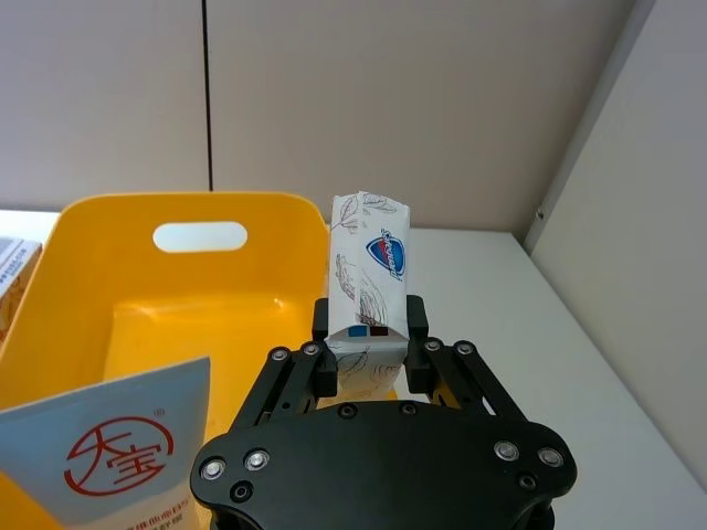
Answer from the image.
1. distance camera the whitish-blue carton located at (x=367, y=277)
Around 15.1 cm
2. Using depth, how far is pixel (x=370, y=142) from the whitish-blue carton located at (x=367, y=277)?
Around 35.1 cm
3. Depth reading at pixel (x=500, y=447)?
Around 10.8 cm
